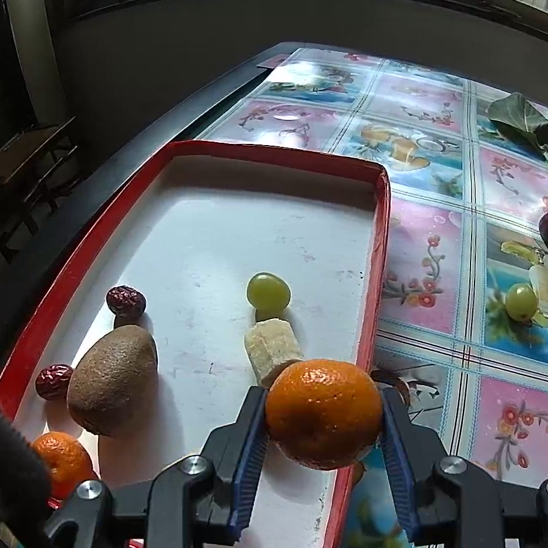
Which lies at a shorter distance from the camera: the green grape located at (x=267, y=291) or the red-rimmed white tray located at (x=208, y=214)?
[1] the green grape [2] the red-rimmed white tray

[1] the green grape

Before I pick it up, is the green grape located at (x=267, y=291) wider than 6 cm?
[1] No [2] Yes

[1] No

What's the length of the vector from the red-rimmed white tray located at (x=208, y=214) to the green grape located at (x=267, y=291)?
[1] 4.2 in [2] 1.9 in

[1] 4.2 in

